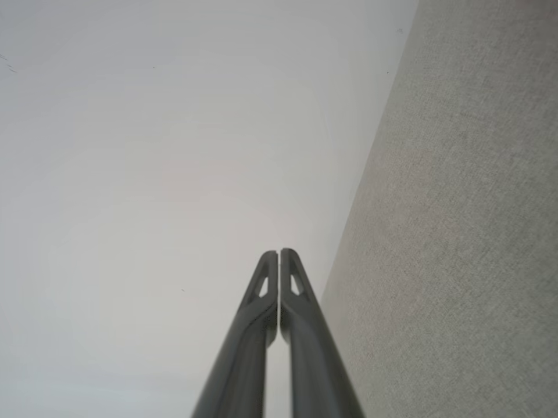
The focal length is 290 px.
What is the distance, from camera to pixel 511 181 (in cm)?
16.3

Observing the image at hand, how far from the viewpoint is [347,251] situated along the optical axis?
0.416m

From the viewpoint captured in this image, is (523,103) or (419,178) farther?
(419,178)

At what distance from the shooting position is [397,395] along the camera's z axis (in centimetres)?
24.7

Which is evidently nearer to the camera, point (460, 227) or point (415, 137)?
point (460, 227)

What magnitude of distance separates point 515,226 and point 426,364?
12.4 cm

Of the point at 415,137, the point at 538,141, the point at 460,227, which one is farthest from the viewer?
the point at 415,137

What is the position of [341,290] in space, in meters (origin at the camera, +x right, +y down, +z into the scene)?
(0.091, 0.119, 0.420)

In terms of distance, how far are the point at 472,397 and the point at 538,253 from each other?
0.098 metres

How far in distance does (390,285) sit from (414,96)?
187mm

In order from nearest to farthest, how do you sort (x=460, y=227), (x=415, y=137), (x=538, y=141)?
(x=538, y=141) < (x=460, y=227) < (x=415, y=137)

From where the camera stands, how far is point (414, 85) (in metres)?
0.288

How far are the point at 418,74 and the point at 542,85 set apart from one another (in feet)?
0.485

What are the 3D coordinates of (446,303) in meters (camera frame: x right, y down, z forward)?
(0.117, 0.067, 0.202)

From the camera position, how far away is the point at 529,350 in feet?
0.470

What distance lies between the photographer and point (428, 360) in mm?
213

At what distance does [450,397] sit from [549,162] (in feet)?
0.519

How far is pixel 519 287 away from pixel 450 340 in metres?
0.065

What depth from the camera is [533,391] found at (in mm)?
139

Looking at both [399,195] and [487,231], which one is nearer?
[487,231]

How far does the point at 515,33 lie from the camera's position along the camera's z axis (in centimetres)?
17.0

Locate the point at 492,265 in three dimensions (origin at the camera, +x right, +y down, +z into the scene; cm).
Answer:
(12.6, 3.3, 17.0)

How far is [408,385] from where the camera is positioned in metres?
0.234
